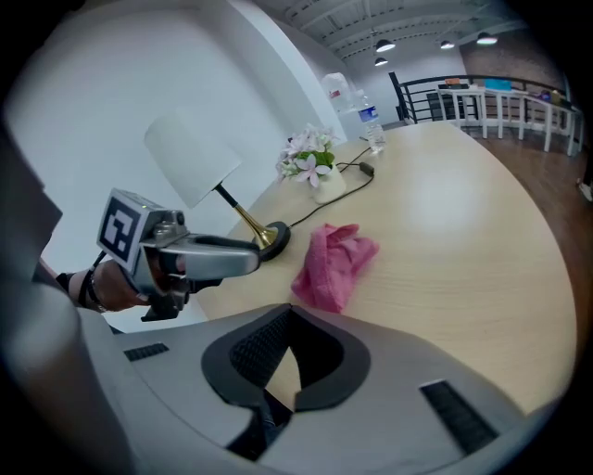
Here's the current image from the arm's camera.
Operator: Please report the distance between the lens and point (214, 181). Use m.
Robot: Close to 0.209 metres.
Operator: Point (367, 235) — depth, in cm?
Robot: Estimated at 24.8 centimetres.
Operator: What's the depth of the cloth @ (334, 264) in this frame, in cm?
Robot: Approximately 19.2 centimetres.
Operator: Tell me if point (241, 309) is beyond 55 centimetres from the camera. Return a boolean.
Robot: False
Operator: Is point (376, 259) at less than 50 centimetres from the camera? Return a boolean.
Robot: True
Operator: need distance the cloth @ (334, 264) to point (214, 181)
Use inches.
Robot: It's about 9.2 inches.
